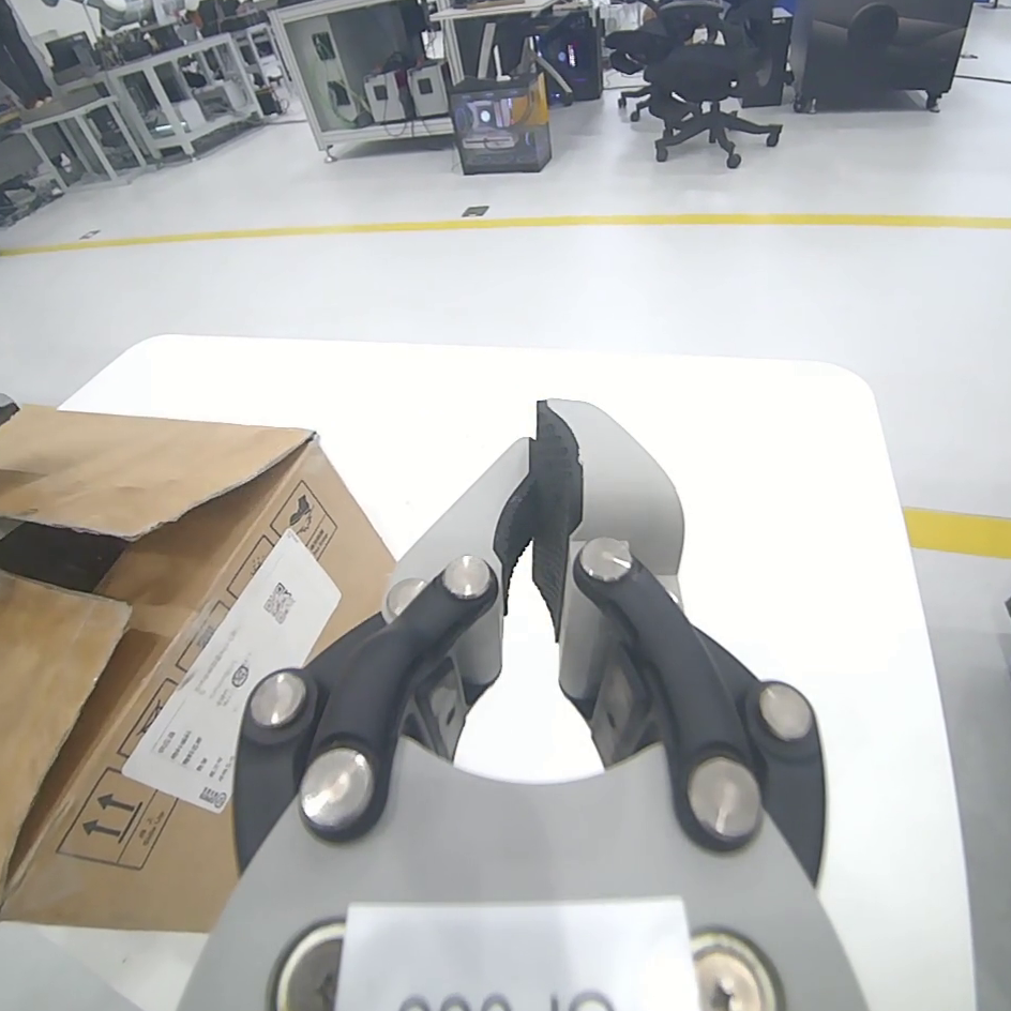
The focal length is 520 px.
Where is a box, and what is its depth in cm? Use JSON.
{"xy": [21, 687], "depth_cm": 21.4}
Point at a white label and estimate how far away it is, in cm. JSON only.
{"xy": [288, 601], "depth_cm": 29.1}
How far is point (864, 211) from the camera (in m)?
1.996
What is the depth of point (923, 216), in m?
1.918
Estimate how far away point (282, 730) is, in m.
0.068
